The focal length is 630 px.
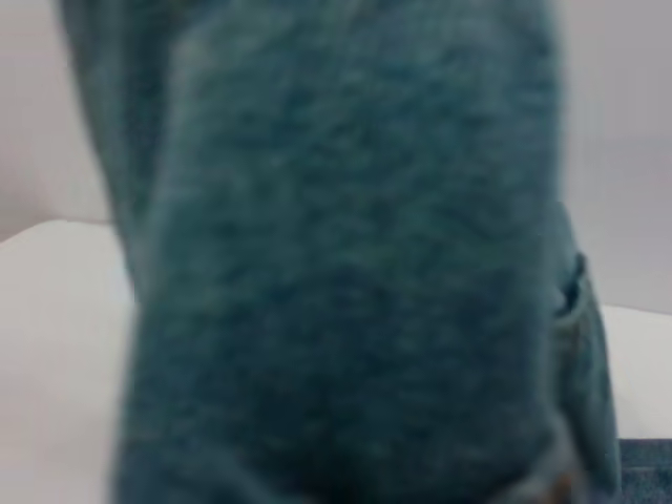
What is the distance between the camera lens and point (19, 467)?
31.7 centimetres

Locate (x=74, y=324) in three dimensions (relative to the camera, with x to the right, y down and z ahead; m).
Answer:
(-0.183, 0.049, 0.435)

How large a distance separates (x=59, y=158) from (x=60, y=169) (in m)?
0.02

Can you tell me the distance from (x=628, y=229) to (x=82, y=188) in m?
0.43

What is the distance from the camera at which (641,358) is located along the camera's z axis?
1.034 feet

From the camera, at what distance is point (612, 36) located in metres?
0.30

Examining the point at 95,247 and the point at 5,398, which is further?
the point at 95,247

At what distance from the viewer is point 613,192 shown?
0.34 metres

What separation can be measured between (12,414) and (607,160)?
0.35 meters

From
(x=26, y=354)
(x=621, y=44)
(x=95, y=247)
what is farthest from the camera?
(x=95, y=247)

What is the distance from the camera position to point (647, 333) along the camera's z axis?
33.2 cm

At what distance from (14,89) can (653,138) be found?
0.45 meters

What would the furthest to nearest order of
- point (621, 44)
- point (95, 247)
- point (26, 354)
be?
point (95, 247) > point (26, 354) > point (621, 44)

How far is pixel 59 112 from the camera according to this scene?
49.1 centimetres

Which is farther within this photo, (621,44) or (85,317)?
(85,317)

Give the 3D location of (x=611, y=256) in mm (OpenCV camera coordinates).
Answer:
(148, 2, 354)

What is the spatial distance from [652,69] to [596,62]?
2.5 centimetres

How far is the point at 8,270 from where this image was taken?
1.743 ft

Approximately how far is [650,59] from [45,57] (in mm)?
392

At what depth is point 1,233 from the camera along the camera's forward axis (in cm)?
59.9

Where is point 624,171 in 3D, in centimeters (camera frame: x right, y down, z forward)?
(14.5, -4.2, 33.1)

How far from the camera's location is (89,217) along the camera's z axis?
0.57 meters
